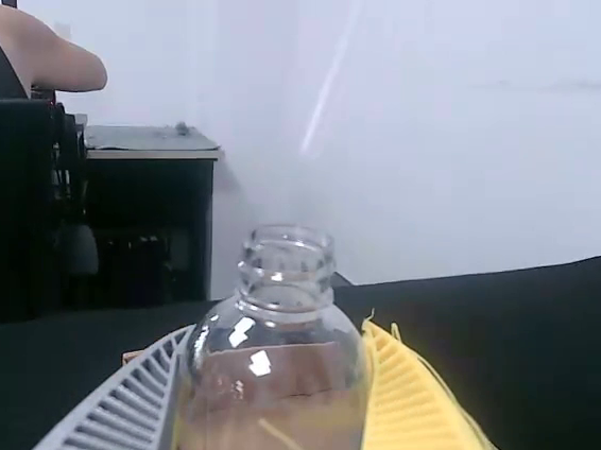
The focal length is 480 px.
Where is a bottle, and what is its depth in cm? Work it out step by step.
Pixel: (275, 390)
Edges: (182, 365), (367, 373)
Size in pixels = sqrt((367 - 182)^2 + (373 - 365)^2) = 185 px
Real size: about 4.1 cm
Depth = focal length * real size / size in pixels = 480 * 4.1 / 185 = 10.6 cm
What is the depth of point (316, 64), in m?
1.58
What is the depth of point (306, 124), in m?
1.69
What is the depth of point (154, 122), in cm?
197.2
